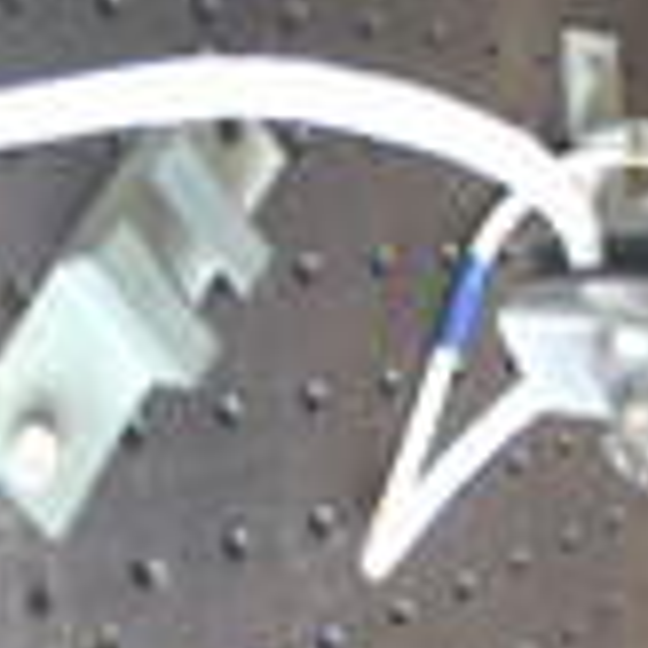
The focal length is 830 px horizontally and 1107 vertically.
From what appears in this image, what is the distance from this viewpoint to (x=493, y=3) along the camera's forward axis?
0.253m

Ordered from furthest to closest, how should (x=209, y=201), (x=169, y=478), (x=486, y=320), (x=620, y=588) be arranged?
(x=620, y=588) → (x=486, y=320) → (x=169, y=478) → (x=209, y=201)

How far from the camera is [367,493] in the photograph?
22.3 centimetres

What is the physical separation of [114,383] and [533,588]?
151 millimetres

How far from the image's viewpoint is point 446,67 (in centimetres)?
24.1

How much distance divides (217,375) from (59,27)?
0.072 m

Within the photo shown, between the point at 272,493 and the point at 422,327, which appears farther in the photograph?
the point at 422,327

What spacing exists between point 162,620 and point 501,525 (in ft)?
0.372

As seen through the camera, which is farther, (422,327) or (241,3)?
(422,327)

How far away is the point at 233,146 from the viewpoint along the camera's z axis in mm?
199

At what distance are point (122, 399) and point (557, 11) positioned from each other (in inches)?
7.11

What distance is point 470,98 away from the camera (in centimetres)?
24.7

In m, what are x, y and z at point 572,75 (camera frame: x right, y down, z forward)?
(0.085, -0.064, 0.271)

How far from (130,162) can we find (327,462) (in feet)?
0.257

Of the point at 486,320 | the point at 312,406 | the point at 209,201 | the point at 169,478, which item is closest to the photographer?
the point at 209,201

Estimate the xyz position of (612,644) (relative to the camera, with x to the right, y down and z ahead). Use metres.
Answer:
(0.106, 0.089, 0.286)

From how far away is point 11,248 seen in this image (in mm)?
171

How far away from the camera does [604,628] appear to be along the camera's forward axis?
283 millimetres

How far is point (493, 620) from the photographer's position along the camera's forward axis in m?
0.250

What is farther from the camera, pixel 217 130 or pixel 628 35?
pixel 628 35

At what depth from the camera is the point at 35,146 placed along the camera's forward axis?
6.82 inches

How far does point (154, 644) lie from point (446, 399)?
99 mm

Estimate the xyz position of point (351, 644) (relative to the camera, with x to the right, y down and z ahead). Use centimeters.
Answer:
(0.7, 6.5, 21.9)
